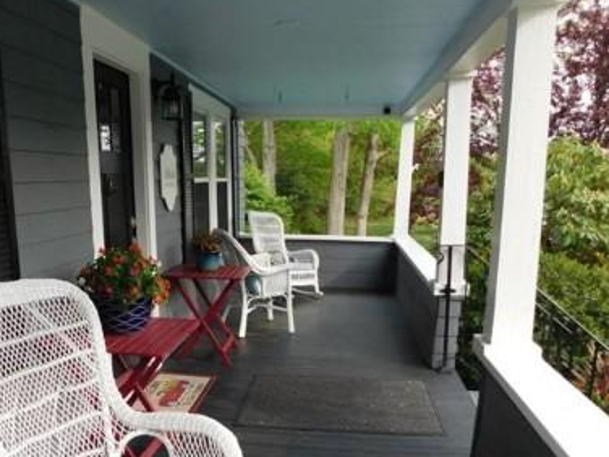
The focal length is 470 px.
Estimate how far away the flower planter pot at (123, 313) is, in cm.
234.9
